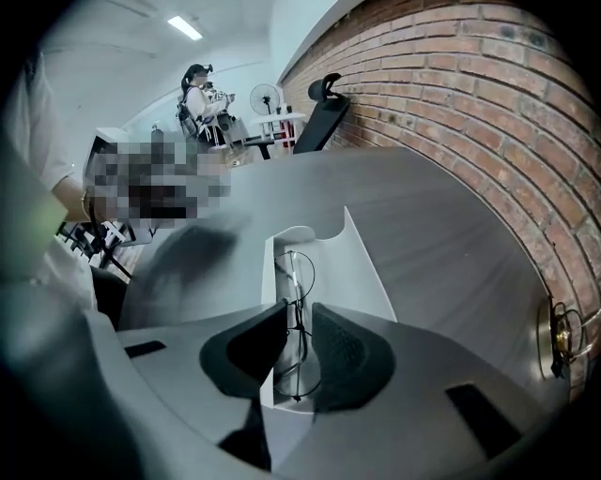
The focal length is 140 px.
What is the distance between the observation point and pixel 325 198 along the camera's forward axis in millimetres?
233

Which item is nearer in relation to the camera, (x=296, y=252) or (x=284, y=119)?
(x=296, y=252)

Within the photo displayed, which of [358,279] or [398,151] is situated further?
[398,151]

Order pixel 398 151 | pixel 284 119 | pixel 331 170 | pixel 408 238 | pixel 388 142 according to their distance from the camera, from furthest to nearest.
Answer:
pixel 284 119 > pixel 388 142 > pixel 398 151 > pixel 331 170 > pixel 408 238

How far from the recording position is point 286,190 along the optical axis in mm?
257

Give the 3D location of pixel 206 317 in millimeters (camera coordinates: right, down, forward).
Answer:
(-101, 84, 124)

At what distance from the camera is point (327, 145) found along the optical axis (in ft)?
3.930

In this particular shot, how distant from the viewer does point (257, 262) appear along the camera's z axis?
164 mm

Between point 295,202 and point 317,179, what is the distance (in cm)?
8.8

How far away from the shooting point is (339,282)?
0.139 m

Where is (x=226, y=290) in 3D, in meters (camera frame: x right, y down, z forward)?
(-0.083, 0.058, 0.144)

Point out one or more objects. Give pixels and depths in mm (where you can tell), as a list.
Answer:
- glasses (300, 277)
- case (355, 268): 145 mm

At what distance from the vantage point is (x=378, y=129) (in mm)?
526

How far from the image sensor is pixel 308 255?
0.532ft

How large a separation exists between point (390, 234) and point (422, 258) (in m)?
0.051

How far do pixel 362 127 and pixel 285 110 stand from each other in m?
1.401

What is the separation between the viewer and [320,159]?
0.344 m

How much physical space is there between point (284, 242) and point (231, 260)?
0.071 m
